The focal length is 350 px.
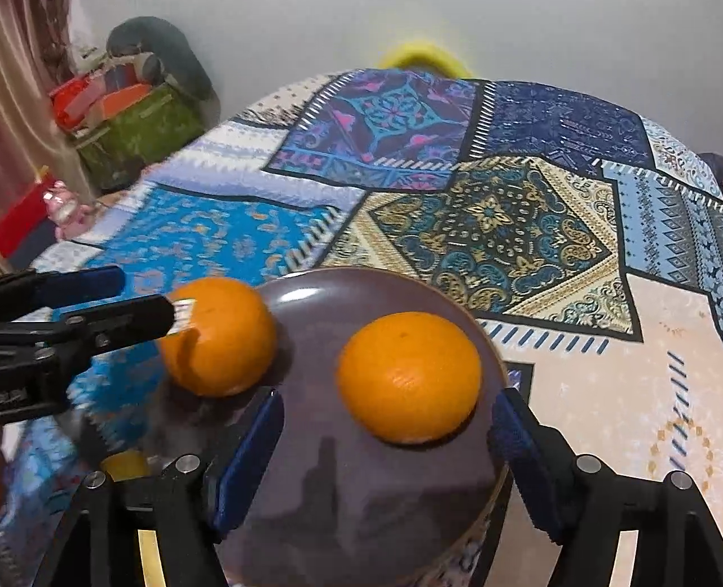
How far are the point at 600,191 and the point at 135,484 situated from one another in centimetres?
36.4

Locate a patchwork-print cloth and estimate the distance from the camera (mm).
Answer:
(508, 228), 247 mm

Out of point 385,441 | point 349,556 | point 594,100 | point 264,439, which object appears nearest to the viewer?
point 264,439

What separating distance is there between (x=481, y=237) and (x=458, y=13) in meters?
1.005

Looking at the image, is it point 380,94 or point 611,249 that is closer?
point 611,249

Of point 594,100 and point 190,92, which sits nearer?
point 594,100

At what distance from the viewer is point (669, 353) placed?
0.154 m

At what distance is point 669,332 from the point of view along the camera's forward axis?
0.166 m

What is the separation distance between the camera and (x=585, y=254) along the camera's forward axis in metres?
0.229

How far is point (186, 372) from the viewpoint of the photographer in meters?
0.158

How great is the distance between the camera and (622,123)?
0.287 m

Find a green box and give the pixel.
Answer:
(136, 132)

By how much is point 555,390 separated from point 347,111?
1.202ft

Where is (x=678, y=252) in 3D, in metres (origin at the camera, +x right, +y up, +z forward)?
(0.275, 0.040, 0.209)

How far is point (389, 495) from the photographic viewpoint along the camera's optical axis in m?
0.139

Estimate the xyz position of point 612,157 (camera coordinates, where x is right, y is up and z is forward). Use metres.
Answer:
(0.254, 0.144, 0.270)

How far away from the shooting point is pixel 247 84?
118.0cm

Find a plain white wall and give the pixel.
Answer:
(621, 19)

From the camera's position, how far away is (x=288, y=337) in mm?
209

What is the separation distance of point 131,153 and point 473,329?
1401mm

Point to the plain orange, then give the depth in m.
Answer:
(408, 377), 0.134 m

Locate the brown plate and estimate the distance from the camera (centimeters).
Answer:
[339, 295], 22.1 centimeters
